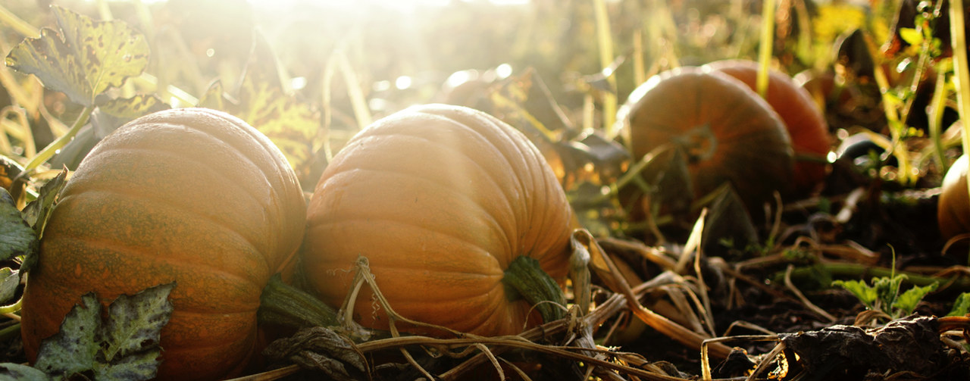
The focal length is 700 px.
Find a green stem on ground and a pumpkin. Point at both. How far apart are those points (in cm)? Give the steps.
Green stem on ground: at (293, 307), depth: about 73.9 cm
Pumpkin: at (437, 219), depth: about 75.6 cm
Difference across the image: about 17.8 cm
Depth difference = 75.6 - 73.9 = 1.7 cm
Distance = sqrt(difference across the image^2 + depth difference^2) = sqrt(17.8^2 + 1.7^2) = 17.9 cm
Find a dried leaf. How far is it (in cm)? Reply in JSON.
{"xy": [137, 322], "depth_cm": 63.0}
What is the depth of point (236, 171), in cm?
72.0
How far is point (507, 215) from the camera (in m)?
0.800
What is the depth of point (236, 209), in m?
0.703
